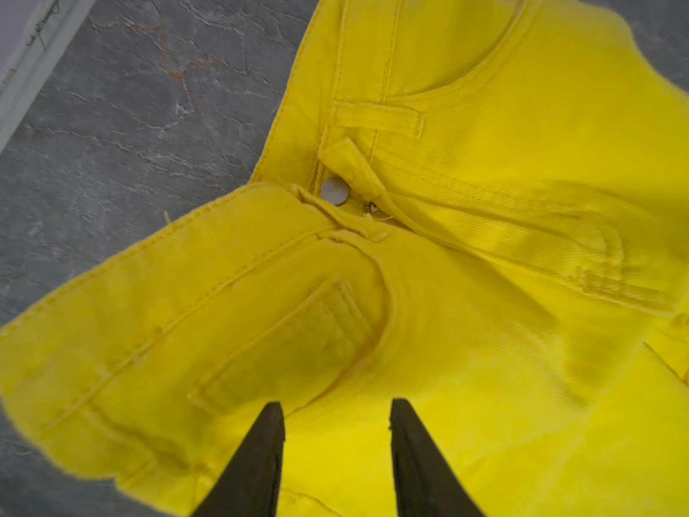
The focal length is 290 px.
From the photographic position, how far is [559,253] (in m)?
0.142

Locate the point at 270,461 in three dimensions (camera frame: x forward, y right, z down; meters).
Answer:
(0.076, -0.020, 0.050)

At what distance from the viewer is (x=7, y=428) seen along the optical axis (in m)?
0.167

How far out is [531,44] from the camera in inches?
5.47

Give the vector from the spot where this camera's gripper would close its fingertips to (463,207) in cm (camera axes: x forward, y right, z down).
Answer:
(6.1, 6.8, -7.5)

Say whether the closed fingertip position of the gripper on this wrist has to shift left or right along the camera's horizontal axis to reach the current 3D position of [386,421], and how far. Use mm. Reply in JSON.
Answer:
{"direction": "right", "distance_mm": 23}

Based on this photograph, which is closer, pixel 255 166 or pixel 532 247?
pixel 532 247

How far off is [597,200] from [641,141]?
0.028 m

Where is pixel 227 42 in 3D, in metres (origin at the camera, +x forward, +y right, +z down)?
(0.169, -0.071, -0.121)

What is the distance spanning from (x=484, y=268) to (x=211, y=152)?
0.166m

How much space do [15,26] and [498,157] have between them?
0.280m

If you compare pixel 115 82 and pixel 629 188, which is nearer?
pixel 629 188

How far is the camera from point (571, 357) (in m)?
0.141

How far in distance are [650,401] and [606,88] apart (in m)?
0.163

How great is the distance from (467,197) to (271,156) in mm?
111

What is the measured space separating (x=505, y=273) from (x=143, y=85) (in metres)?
0.226

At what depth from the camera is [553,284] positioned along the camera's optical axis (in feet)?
0.470

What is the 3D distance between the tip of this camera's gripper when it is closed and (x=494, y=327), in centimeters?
8.2

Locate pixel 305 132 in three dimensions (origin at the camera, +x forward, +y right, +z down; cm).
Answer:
(16.9, -2.3, -6.9)

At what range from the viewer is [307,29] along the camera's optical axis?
0.542 ft

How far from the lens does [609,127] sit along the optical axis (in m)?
0.138

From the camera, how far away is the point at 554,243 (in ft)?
0.472

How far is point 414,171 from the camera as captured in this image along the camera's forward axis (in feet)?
0.526

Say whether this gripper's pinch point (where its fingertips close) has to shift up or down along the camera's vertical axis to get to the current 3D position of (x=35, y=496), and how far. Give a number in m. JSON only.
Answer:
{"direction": "down", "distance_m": 0.089}

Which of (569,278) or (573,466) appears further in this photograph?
(573,466)
